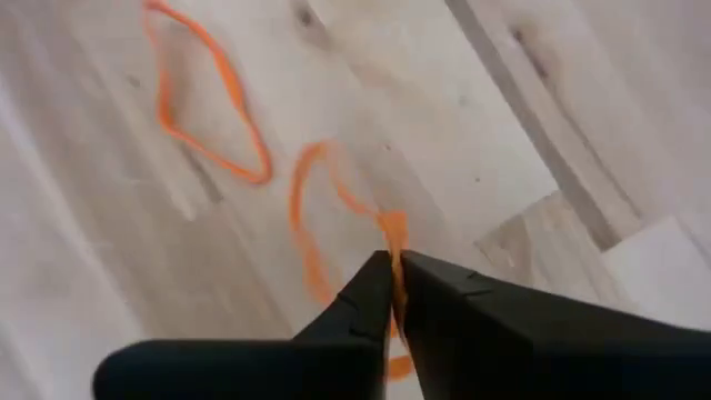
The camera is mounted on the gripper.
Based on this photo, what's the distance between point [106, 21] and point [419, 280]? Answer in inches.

6.3in

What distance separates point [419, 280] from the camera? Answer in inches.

3.3in

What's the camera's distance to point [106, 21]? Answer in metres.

0.144m

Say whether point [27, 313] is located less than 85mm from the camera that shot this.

no

